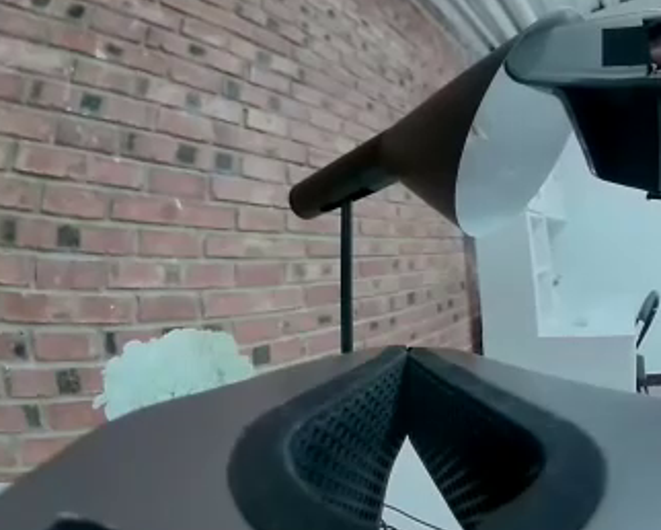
Question: Work out how far the spot at (136, 294) is from the spot at (586, 144). Report lengths in millimetres. Use a full sentence.
Answer: The 3D distance between the spot at (136, 294) and the spot at (586, 144) comes to 663 mm.

Question: What's the length of the vector from the spot at (286, 130) to the spot at (216, 222)? Report lengths in millimetres. Use a full sentence.
Answer: distance from the spot at (286, 130) to the spot at (216, 222) is roughly 295 mm

Question: How far away does the spot at (586, 144) sit from the point where this was shot? Report lengths in millimetres. Use a full sentence.
Answer: The spot at (586, 144) is at a depth of 139 mm.

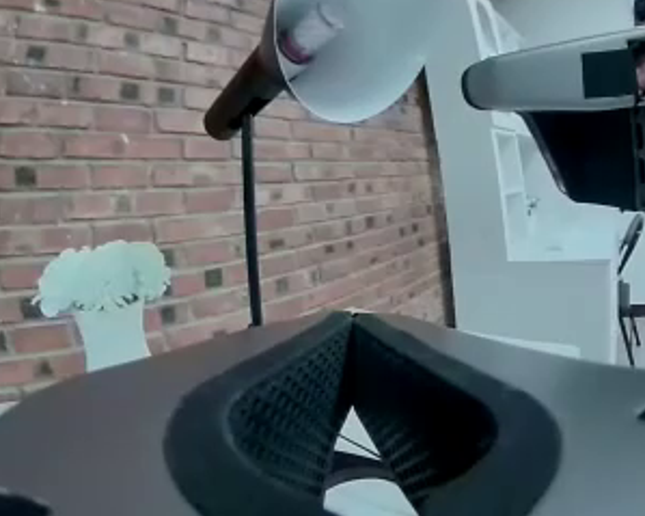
Question: Work out how far the spot at (561, 266) is from the spot at (145, 290). Report lengths in millimetres. Use a full sentence.
Answer: The 3D distance between the spot at (561, 266) and the spot at (145, 290) comes to 1202 mm.

Question: What's the length of the vector from the spot at (72, 212) to the spot at (132, 20)? Report lengths in millimetres. Use a full sentence.
Answer: distance from the spot at (72, 212) to the spot at (132, 20) is roughly 431 mm

Question: How far away does the spot at (561, 266) sit from the point where this was shot? Report lengths in millimetres. Use a full sentence.
Answer: The spot at (561, 266) is at a depth of 996 mm.

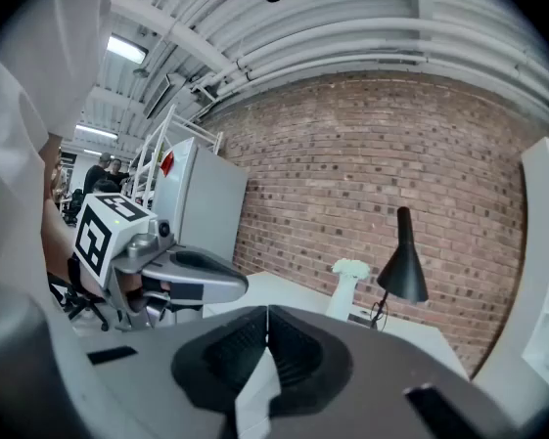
Question: Work out how far the spot at (271, 139) is from the spot at (282, 271). Report lengths in millimetres. Use a full sentence.
Answer: The 3D distance between the spot at (271, 139) and the spot at (282, 271) comes to 1114 mm.

Question: What's the length of the vector from the spot at (257, 287) to the spot at (292, 99)? Report lengths in millimetres. Use a full sentence.
Answer: distance from the spot at (257, 287) to the spot at (292, 99) is roughly 1601 mm

Question: How far away does the spot at (292, 99) sit from the point where this was shot? Report lengths in millimetres. Use a full sentence.
Answer: The spot at (292, 99) is at a depth of 1187 mm.

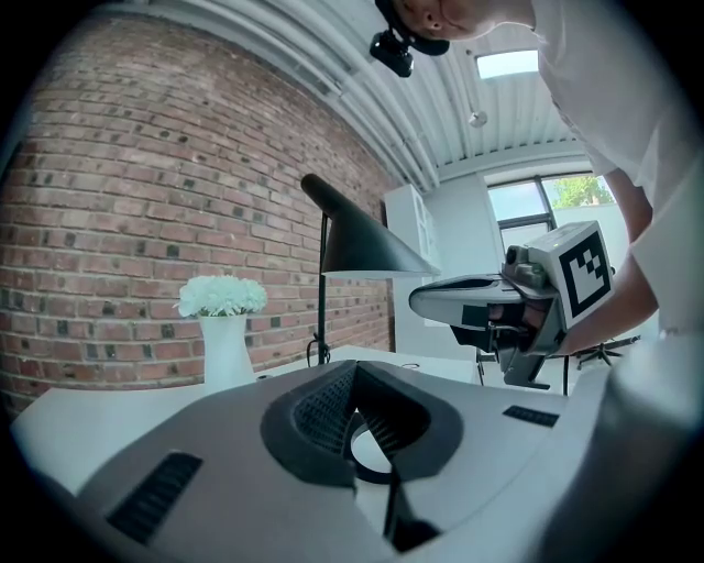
Question: Work out how far the spot at (208, 188) is from the spot at (387, 307). Report lengths in millimetres. Use a full sentence.
Answer: The 3D distance between the spot at (208, 188) and the spot at (387, 307) comes to 1339 mm.

Question: What's the length of the vector from the spot at (345, 310) to the spot at (483, 195)? Report lengths in millimetres. Use a full sentence.
Answer: distance from the spot at (345, 310) to the spot at (483, 195) is roughly 2571 mm

Question: How far away does the spot at (345, 310) sit from the point where this was shot? Report lengths in millimetres. Use a full sentence.
Answer: The spot at (345, 310) is at a depth of 948 mm.

